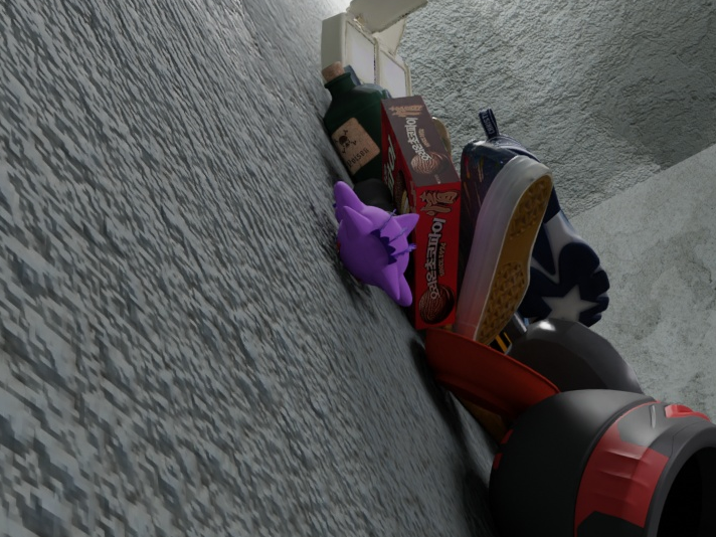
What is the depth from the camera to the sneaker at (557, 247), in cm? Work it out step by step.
Edges: (490, 108), (534, 322)
Physical size parallel to the image plane ≈ 24.1 cm
Size in the image = √((534 − 490)² + (322 − 108)²) = 218 px
Focal length ≈ 920 px
Depth = focal length × physical size ÷ size in the image = 920 × 24.1 ÷ 218 = 101.7 cm
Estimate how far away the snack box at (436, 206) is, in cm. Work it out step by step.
Edges: (402, 97), (451, 325)
Physical size parallel to the image plane ≈ 20.3 cm
Size in the image = √((451 − 402)² + (325 − 97)²) = 233 px
Depth = focal length × physical size ÷ size in the image = 920 × 20.3 ÷ 233 = 80.2 cm
